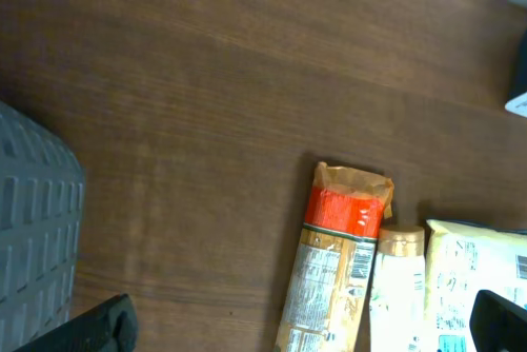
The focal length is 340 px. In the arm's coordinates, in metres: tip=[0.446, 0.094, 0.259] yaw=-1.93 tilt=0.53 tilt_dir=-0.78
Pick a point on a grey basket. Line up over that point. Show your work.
Grey basket: pixel (25, 172)
Spot straight below the gripper: (245, 228)
Gap right in the image: about -0.130 m
Gap up in the image: about 0.044 m
Image right, in the arm's axes = (cos(yaw), sin(yaw)) = (cos(-1.93), sin(-1.93)) = (-0.352, -0.936)
Image up, in the arm's axes = (-sin(yaw), cos(yaw)) = (0.936, -0.352)
Move = gap right * image right + gap up * image up = -0.130 * (-0.352, -0.936) + 0.044 * (0.936, -0.352) = (0.087, 0.106) m
New position = tip + move = (0.446, 0.094) + (0.087, 0.106) = (0.533, 0.200) m
Distance to move = sqrt(0.087^2 + 0.106^2) = 0.137 m
Lined up before moving (within 0.02 m)? 0.137 >= 0.02, so no
